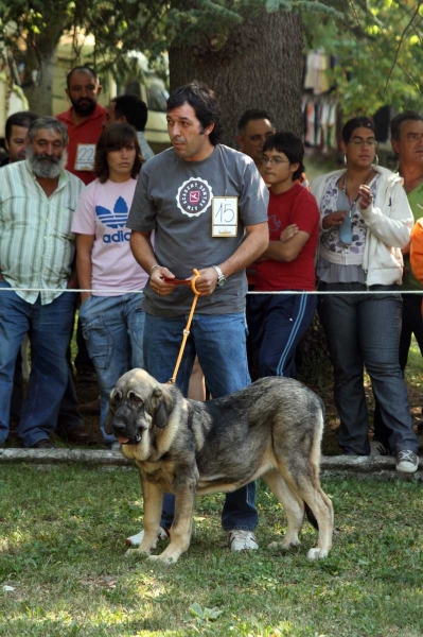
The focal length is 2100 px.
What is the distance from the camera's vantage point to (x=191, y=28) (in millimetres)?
14759

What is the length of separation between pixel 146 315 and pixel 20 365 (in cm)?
662

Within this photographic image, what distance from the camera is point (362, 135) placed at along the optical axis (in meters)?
15.7

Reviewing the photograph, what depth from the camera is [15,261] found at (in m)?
16.0

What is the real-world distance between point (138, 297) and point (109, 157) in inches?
42.5

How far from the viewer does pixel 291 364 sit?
15.7 m

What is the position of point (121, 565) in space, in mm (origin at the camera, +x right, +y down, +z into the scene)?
(-470, 1285, 10944)

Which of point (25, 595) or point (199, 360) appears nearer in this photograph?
point (25, 595)

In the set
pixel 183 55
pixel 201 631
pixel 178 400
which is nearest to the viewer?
pixel 201 631

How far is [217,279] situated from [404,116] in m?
6.02

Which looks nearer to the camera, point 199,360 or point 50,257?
point 199,360

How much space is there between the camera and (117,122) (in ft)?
51.8

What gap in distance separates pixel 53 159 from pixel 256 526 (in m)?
4.77

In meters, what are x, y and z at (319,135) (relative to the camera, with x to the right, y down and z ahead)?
(2.54, -4.30, 49.38)

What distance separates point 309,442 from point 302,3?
3.39 meters

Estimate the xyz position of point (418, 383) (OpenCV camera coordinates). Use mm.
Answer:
(2128, 671, 21609)

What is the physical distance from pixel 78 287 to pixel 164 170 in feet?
15.7

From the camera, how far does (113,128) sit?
1557 centimetres

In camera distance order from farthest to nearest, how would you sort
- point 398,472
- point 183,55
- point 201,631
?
point 183,55 → point 398,472 → point 201,631

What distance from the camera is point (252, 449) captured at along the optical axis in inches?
461

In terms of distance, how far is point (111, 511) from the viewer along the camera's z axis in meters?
13.4

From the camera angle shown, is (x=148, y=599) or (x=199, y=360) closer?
(x=148, y=599)

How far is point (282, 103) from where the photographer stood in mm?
18776
